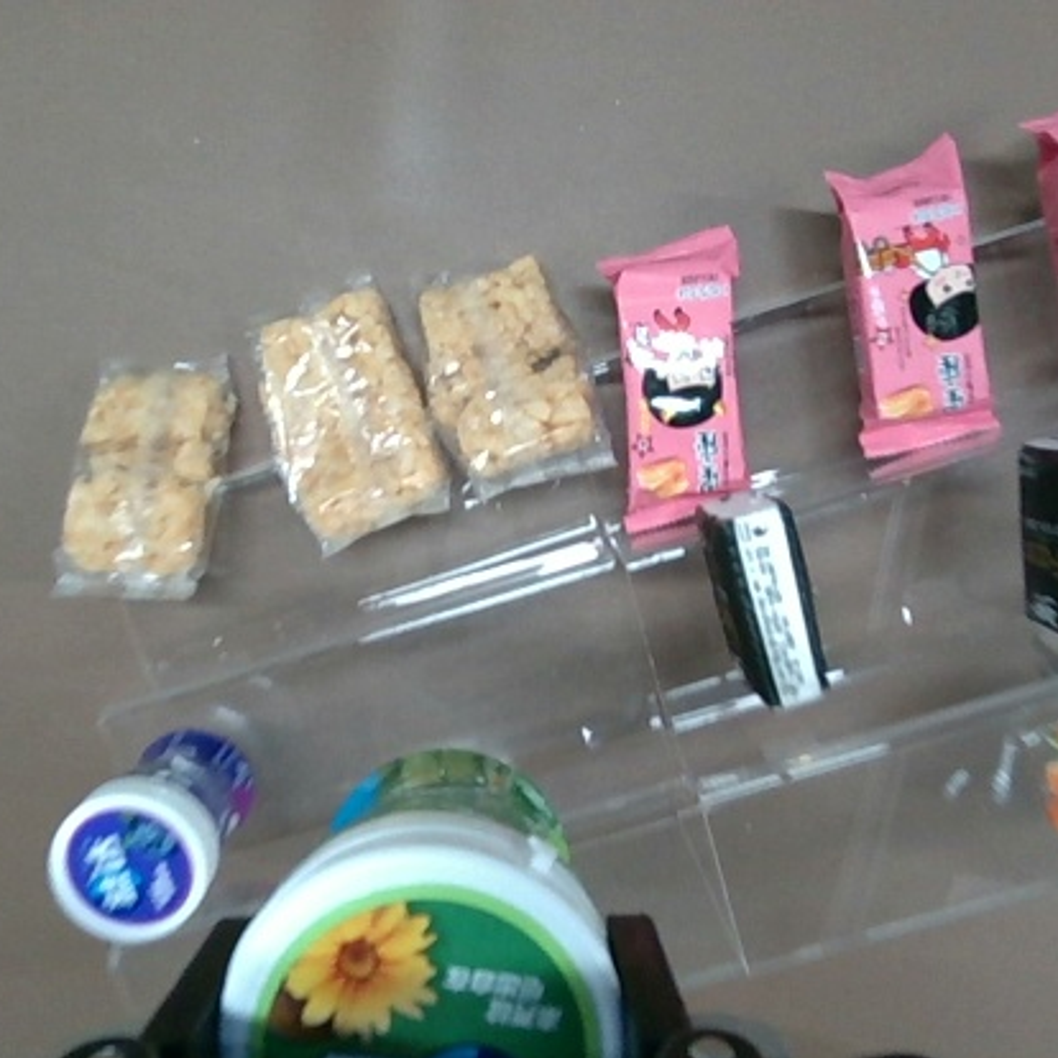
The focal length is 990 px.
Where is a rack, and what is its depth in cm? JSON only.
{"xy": [803, 765], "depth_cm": 50.5}
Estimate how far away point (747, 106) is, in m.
0.456
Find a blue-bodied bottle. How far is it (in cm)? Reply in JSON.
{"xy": [149, 836], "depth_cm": 34.0}
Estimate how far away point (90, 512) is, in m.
0.441
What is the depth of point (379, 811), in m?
0.151
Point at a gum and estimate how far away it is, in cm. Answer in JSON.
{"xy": [422, 1043], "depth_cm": 12.8}
